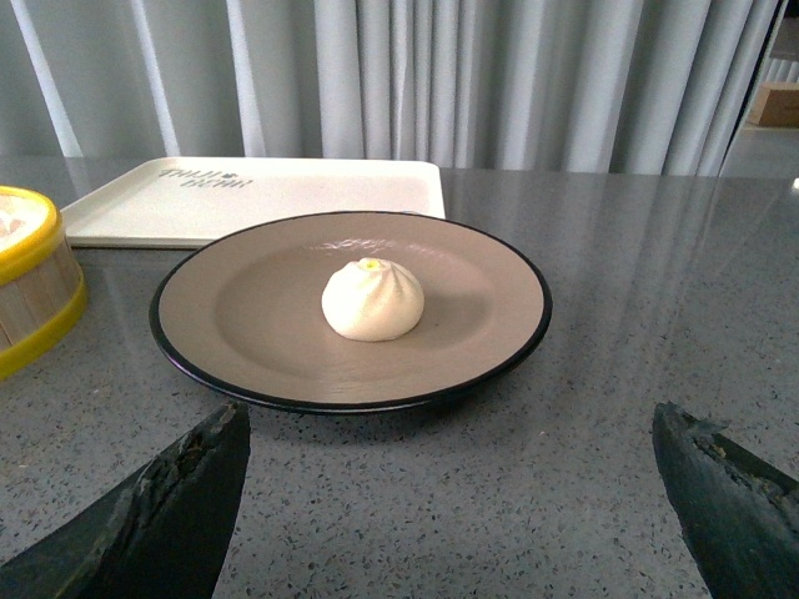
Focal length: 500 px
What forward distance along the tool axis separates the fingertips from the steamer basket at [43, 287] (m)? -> 0.193 m in the pointing direction.
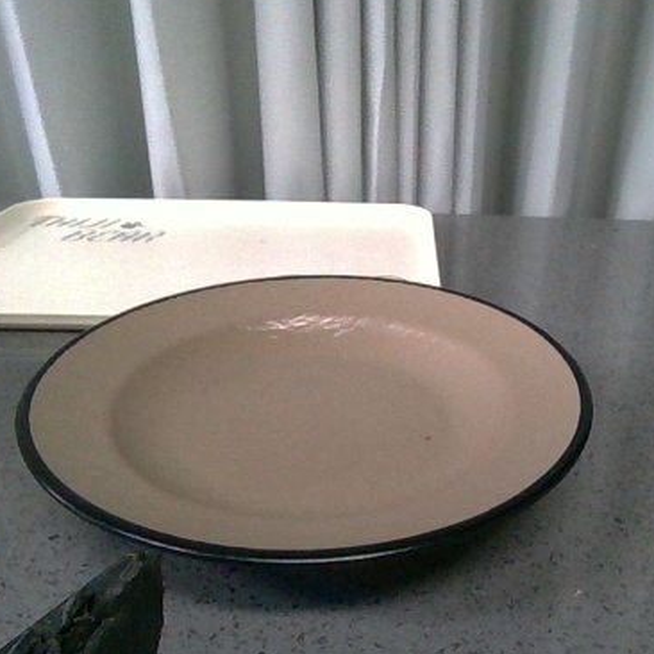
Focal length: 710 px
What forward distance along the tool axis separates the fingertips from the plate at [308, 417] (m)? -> 0.203 m in the pointing direction.
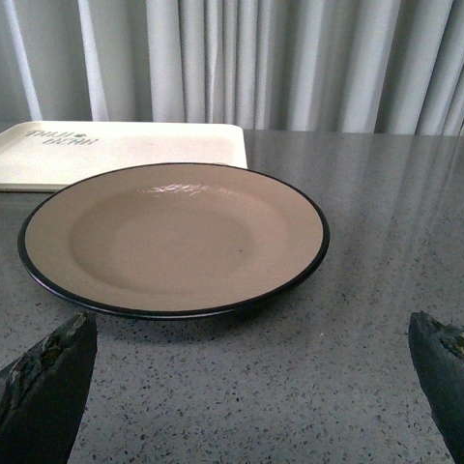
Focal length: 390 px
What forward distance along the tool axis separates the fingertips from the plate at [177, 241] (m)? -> 0.201 m in the pointing direction.
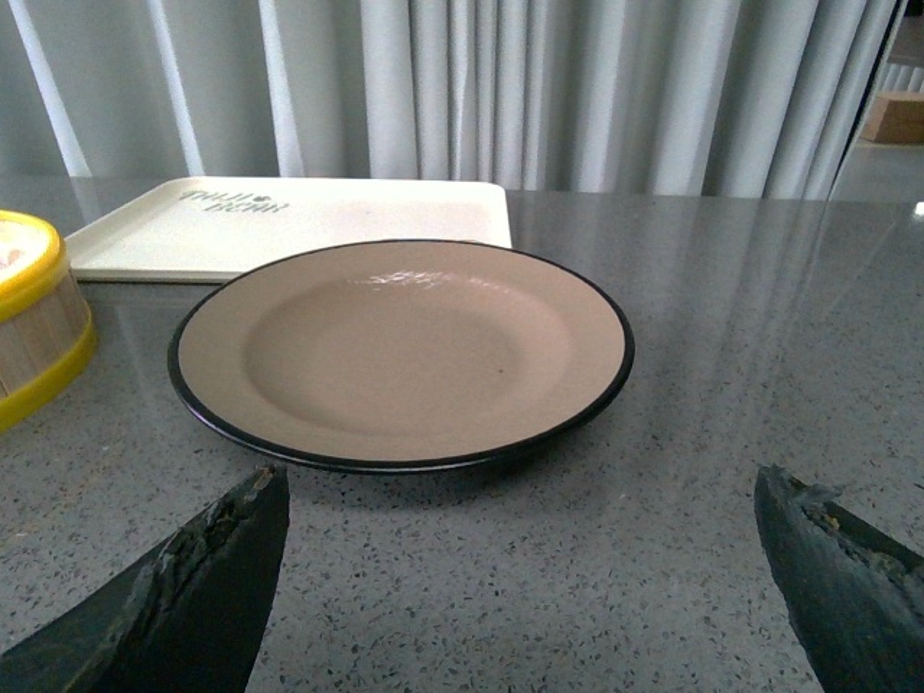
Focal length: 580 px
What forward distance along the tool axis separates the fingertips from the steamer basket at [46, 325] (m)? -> 0.196 m in the pointing direction.
